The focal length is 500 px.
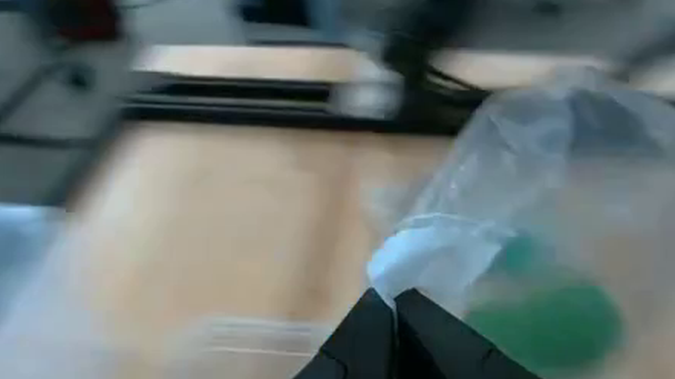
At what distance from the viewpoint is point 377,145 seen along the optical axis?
55.7 centimetres

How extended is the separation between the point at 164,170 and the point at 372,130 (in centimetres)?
24.0

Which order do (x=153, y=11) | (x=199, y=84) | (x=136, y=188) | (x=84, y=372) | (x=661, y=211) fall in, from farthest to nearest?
(x=153, y=11) → (x=199, y=84) → (x=136, y=188) → (x=661, y=211) → (x=84, y=372)

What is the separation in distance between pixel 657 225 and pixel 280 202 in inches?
14.00

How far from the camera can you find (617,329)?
380mm

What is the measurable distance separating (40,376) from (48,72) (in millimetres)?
2166

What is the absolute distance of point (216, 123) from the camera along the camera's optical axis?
612mm

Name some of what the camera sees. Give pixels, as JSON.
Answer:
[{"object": "plastic bag", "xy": [580, 204]}]

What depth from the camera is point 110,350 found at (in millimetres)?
409

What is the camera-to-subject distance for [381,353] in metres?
0.071

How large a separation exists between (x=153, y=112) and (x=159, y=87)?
0.143 ft

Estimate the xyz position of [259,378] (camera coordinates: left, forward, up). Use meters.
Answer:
(0.061, 0.380, -0.149)

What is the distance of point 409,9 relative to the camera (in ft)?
1.587

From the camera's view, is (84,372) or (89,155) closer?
(84,372)

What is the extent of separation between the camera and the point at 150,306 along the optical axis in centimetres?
43.6

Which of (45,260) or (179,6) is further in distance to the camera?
(179,6)

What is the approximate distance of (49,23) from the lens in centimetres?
235.5

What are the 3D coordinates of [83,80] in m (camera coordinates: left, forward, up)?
(1.074, 2.120, 0.459)
